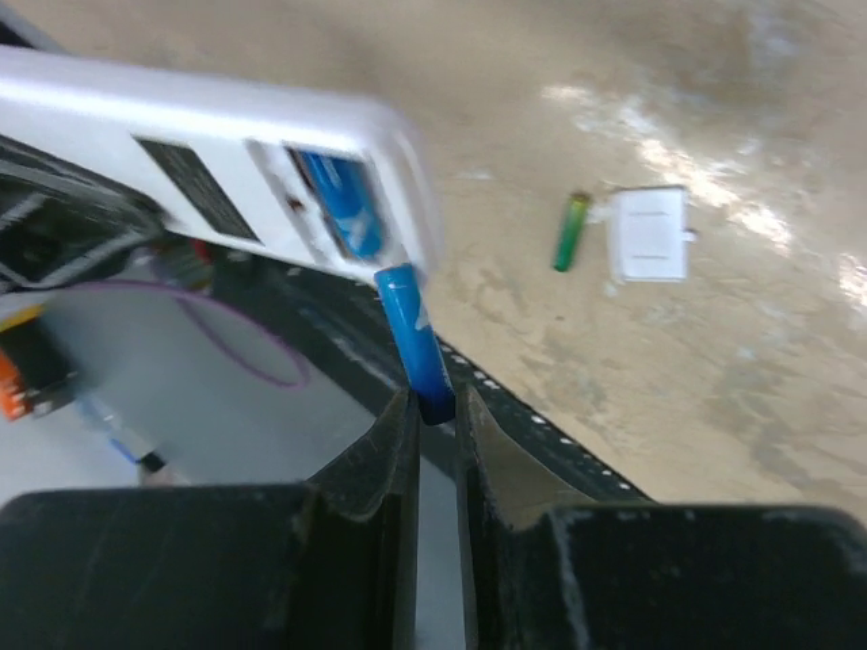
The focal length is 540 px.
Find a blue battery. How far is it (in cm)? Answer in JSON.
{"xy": [413, 341], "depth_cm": 13.2}
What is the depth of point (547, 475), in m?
0.08
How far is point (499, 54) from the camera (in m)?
0.27
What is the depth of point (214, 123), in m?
0.11
